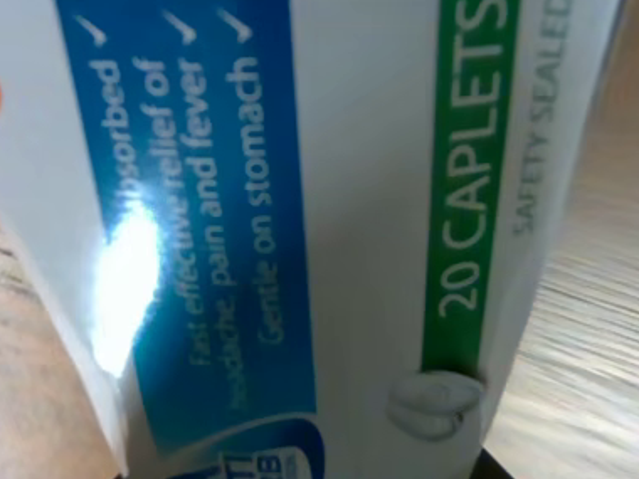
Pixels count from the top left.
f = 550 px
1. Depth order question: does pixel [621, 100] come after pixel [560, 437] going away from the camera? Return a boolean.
False
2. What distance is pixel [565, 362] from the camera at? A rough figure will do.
142 millimeters
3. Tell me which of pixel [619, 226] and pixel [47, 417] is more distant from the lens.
Pixel [47, 417]
